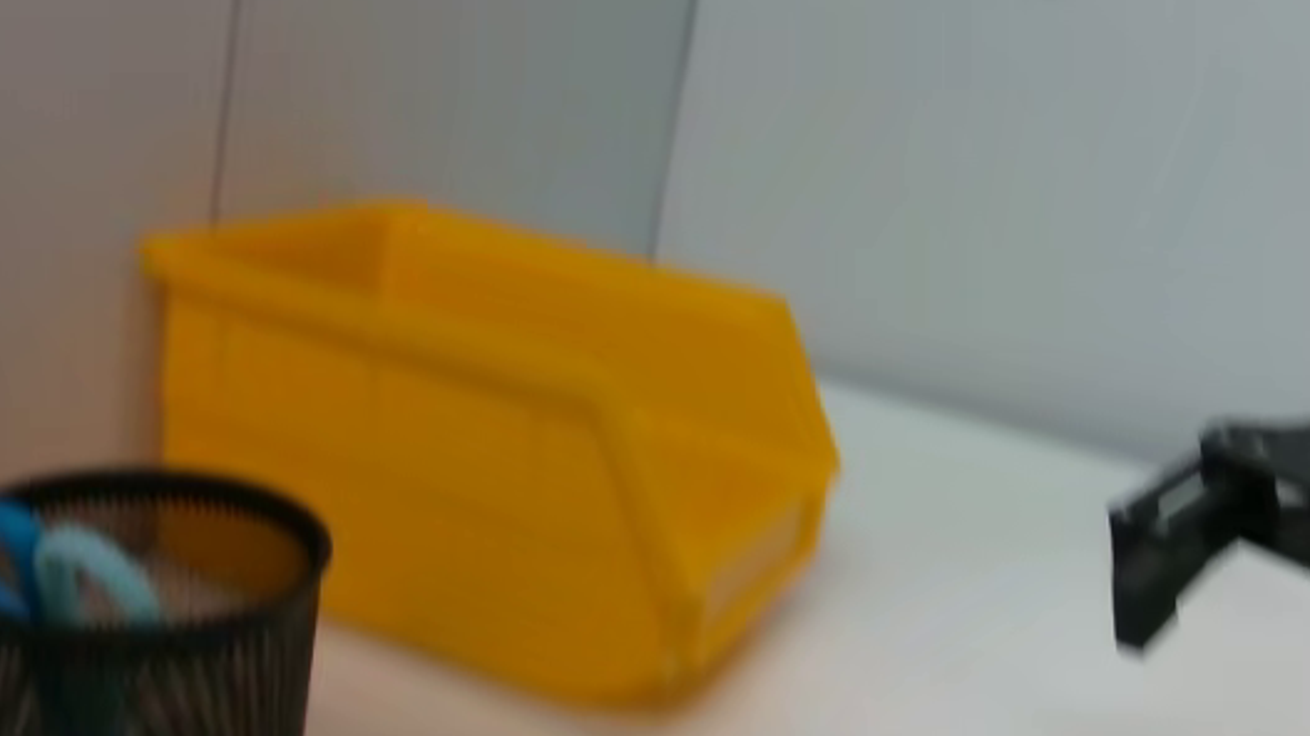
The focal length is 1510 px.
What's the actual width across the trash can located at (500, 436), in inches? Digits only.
9.4
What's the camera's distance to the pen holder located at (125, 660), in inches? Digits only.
11.7
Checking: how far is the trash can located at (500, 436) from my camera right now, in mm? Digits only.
468
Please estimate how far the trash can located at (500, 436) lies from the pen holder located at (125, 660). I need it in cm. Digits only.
17.7
